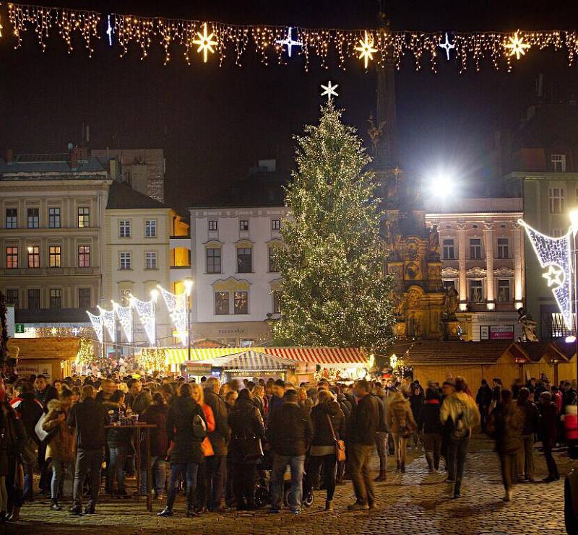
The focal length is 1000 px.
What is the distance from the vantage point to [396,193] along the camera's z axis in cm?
5075

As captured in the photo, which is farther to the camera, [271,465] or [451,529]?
[271,465]

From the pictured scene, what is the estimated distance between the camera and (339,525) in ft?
39.2

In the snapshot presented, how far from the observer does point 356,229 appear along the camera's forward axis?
42094 millimetres

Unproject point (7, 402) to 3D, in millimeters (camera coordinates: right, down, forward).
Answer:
(-3364, 1615, 11914)

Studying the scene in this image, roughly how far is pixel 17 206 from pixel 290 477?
192 ft

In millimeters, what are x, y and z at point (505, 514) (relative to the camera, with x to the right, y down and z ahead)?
(2750, 3140, 12664)

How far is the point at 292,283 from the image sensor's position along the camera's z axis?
138ft

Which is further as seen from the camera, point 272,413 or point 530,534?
point 272,413

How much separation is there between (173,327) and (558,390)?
41181 mm

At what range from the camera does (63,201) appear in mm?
68625

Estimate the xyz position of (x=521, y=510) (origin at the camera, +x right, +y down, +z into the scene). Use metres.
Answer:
(3.03, 3.17, 12.99)

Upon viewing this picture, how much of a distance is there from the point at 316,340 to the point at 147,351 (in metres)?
7.21

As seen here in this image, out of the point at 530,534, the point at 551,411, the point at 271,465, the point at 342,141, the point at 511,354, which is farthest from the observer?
the point at 342,141

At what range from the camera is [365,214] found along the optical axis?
4238 cm

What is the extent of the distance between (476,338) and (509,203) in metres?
8.97

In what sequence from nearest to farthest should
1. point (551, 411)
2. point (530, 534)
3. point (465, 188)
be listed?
point (530, 534), point (551, 411), point (465, 188)

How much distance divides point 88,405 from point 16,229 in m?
57.9

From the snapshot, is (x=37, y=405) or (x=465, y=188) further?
(x=465, y=188)

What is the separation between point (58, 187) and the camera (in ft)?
225

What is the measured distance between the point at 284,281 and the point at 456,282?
22483 mm

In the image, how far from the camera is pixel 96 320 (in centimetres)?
6091

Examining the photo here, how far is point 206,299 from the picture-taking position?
212ft
